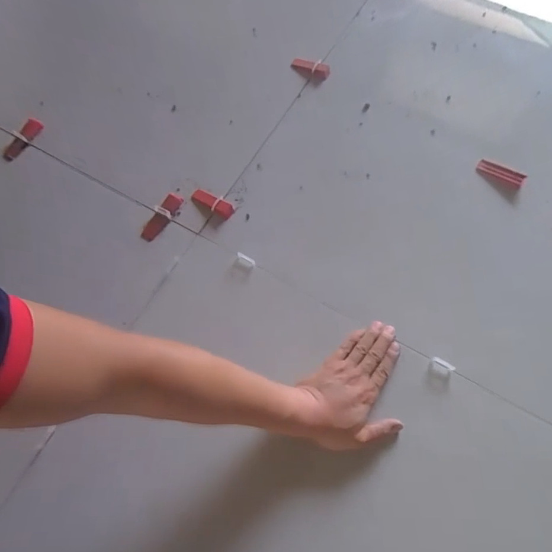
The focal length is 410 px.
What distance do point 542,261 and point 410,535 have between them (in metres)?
0.430

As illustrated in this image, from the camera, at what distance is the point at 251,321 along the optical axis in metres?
0.586

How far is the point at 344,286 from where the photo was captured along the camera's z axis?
0.615 metres

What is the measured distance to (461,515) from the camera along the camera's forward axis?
0.511 m

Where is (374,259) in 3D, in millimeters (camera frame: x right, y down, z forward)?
(154, -25, 639)

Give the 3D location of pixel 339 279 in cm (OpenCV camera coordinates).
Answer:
(9.6, 0.6, 62.2)

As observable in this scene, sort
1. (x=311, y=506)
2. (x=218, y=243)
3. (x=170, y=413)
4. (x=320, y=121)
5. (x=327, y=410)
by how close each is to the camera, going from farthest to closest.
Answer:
(x=320, y=121) → (x=218, y=243) → (x=311, y=506) → (x=327, y=410) → (x=170, y=413)

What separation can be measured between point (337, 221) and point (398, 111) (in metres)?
0.232

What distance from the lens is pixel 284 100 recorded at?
0.756 m

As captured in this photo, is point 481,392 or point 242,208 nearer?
point 481,392

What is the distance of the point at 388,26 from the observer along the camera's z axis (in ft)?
2.572

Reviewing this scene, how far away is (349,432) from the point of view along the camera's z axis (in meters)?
0.495

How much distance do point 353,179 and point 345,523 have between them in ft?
1.662

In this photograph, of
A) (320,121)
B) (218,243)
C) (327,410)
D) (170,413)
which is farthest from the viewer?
(320,121)

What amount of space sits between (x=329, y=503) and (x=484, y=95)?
720mm

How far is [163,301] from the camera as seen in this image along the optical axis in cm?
60.2

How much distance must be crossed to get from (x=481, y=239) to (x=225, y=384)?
0.472 m

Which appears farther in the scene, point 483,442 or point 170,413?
point 483,442

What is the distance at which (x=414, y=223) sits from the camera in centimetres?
65.6

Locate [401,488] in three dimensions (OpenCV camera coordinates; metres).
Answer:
(0.166, 0.282, 0.543)

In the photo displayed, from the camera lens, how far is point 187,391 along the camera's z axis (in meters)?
0.363

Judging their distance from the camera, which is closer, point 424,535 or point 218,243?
point 424,535

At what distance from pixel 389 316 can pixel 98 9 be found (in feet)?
3.139
